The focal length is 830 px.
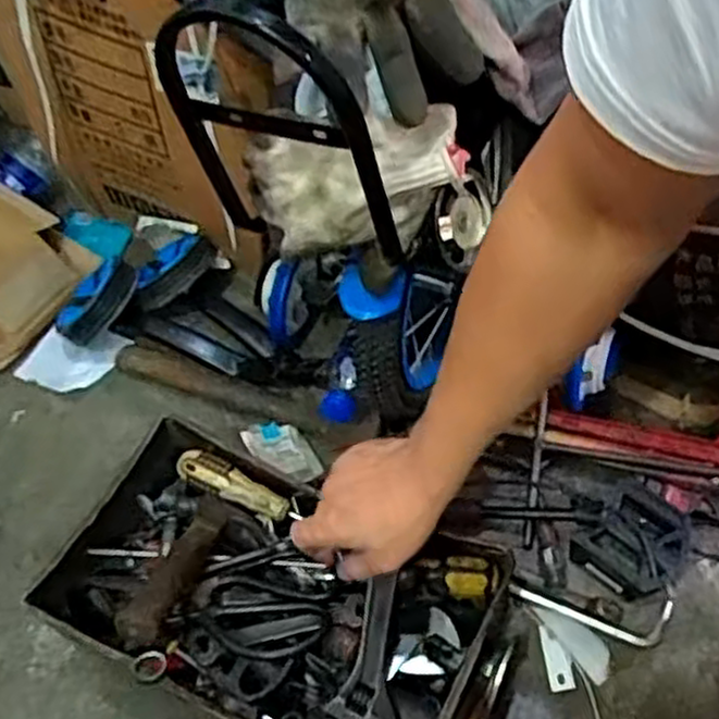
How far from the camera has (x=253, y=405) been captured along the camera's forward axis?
898mm

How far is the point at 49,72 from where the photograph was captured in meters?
0.879

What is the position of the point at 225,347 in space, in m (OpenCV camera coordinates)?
(-0.145, -0.011, 0.951)

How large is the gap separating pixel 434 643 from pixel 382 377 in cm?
23.6

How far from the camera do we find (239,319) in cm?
97.3

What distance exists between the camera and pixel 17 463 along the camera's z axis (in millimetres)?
898

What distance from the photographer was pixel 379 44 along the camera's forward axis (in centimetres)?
57.2

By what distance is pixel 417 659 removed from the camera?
66.4cm

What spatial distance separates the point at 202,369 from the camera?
928 mm

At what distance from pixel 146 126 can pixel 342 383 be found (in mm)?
325

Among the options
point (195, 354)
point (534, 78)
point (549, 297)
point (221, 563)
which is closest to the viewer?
point (549, 297)

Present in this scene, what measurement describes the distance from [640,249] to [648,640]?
47.0 cm

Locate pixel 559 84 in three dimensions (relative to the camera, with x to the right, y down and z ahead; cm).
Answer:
(14.9, -20.0, 60.4)

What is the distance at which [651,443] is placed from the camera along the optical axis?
81.3 centimetres

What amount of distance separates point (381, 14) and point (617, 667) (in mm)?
565

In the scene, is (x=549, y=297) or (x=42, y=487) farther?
(x=42, y=487)

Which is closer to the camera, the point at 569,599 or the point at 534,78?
the point at 534,78

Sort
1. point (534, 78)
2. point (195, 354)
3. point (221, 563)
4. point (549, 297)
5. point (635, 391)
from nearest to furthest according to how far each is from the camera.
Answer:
point (549, 297)
point (534, 78)
point (221, 563)
point (635, 391)
point (195, 354)

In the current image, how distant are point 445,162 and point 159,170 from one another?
45.6 cm

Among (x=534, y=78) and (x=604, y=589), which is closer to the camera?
(x=534, y=78)

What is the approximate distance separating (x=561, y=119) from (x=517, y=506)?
50.4cm

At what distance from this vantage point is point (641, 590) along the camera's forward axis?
734 mm

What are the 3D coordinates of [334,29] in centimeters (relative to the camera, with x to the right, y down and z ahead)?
(-1.4, -22.1, 57.5)
